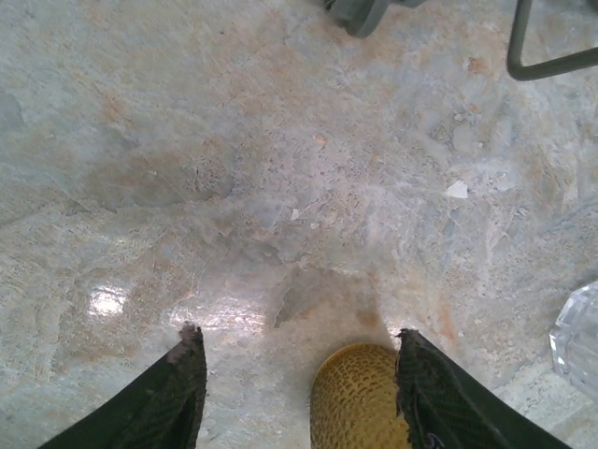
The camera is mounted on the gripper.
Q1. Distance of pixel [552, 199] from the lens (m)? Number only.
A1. 0.182

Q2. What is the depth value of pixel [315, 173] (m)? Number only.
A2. 0.152

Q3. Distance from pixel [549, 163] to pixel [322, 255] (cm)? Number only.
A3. 12.2

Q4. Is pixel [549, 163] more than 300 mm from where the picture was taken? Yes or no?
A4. No

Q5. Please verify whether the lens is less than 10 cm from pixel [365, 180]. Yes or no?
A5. No

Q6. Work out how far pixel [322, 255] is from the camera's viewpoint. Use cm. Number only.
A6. 15.9

